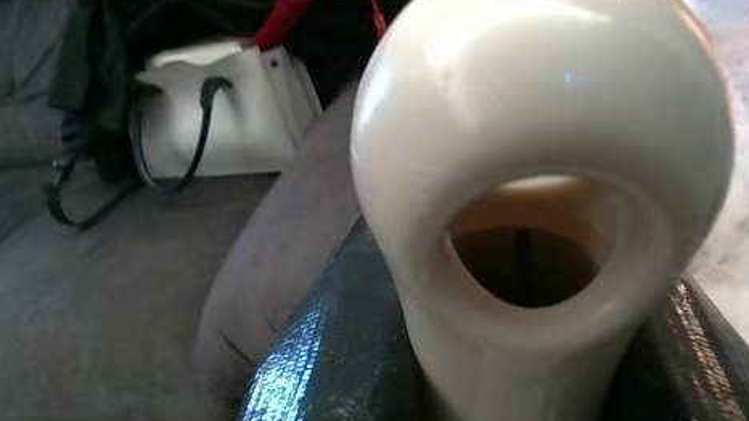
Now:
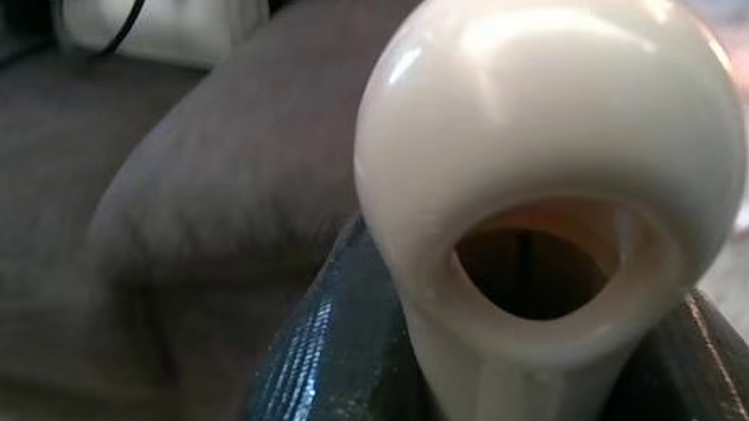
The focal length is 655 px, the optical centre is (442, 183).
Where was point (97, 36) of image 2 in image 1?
[175, 167]
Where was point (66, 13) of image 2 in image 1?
[146, 154]
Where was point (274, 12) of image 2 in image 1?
[325, 108]
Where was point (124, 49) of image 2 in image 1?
[200, 173]
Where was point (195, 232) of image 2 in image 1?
hidden
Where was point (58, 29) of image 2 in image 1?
[142, 170]
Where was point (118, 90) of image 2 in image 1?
[202, 213]
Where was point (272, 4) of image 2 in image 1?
[322, 101]
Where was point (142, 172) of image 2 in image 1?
[229, 287]
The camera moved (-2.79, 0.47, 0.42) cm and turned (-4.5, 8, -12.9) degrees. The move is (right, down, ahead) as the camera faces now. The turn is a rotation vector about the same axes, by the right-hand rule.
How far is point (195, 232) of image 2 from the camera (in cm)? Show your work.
Same point in image 1: hidden, so can't triangulate
Depth ~ 52.5 cm
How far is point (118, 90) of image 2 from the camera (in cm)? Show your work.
Same point in image 1: (202, 213)
Lens distortion: small
With the camera's turn undone = (202, 213) rotated by (4.5, -8, 12.9) degrees = (97, 93)
Disparity in x = 97 - 118 = -21 px
Pixels from centre = 97 - 442 = -345 px
Depth = (focal length * move right - pixels from centre * move ahead) / disparity = (655 * (-2.79) - (-345) * 0.42) / (-21) = (-1827.45 - (-144.9)) / (-21) = -1682.55 / (-21) = 80.1 cm
